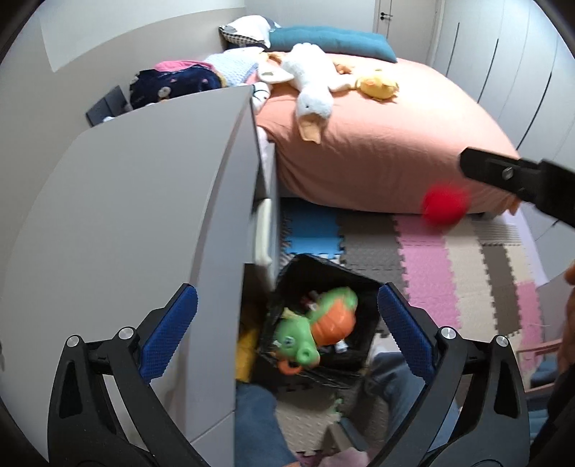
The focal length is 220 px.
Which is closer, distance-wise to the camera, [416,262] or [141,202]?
[141,202]

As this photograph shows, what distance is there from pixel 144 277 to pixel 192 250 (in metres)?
0.049

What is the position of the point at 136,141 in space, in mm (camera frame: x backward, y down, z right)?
(-262, -133, -234)

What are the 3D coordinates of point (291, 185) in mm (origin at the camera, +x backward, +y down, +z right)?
(-892, -175, 12)

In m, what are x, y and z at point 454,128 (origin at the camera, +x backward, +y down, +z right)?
(-0.766, -0.484, 0.800)

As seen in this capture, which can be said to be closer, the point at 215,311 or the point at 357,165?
the point at 215,311

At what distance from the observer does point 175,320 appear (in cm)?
8.3

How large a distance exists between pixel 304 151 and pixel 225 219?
1.946 ft

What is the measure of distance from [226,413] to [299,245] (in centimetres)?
82.6

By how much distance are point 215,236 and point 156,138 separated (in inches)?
7.44

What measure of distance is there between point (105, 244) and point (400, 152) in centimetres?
89.4

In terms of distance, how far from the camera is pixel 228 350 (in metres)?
0.232

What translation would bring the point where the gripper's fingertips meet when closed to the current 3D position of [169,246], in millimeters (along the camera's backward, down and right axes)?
(-36, -20, -100)

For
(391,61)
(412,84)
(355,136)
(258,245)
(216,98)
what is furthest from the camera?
(391,61)

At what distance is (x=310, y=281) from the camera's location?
0.804 m

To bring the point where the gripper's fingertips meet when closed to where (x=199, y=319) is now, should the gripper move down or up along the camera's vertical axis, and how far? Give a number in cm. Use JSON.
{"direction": "down", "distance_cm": 4.0}

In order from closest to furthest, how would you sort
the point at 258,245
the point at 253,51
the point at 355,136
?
the point at 258,245
the point at 355,136
the point at 253,51

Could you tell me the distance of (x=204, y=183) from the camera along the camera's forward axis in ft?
0.664

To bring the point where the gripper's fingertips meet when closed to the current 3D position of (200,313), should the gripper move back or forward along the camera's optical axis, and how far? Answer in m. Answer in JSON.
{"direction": "forward", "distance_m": 0.034}

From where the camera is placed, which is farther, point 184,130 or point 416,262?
point 416,262

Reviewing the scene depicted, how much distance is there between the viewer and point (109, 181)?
21.9 cm

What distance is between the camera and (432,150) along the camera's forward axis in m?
0.724

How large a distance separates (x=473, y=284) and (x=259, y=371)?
42.68 inches

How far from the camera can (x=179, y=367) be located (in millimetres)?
119

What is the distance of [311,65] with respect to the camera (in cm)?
80.4

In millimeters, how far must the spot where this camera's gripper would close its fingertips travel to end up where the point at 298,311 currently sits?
729

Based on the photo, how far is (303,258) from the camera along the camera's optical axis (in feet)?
2.320
